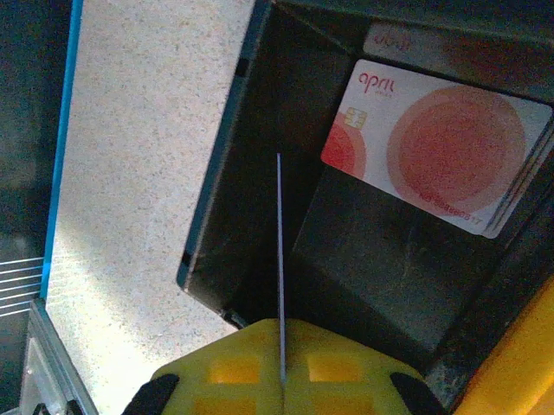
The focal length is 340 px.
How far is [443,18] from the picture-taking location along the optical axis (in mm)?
87

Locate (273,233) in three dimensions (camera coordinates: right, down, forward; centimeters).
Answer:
(-0.2, 1.3, 19.0)

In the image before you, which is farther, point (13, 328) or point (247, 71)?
point (13, 328)

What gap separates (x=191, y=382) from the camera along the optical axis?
0.06 m

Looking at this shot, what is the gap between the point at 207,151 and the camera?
27.0 centimetres

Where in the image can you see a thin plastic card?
(280, 259)

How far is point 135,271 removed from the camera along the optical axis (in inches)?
13.98

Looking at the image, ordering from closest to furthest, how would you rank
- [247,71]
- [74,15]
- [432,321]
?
[247,71], [432,321], [74,15]

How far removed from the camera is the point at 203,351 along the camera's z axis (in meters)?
0.07

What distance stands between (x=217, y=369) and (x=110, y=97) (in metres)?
0.38

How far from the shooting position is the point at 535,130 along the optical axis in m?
0.12

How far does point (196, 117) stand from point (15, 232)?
444mm

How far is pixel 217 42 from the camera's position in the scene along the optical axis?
0.26 meters

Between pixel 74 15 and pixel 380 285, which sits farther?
pixel 74 15

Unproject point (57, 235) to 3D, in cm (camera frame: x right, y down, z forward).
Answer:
(-33.2, 3.7, 50.5)

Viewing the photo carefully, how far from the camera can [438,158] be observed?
0.15 metres

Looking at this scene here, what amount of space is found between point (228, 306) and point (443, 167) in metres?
0.13

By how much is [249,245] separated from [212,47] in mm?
170
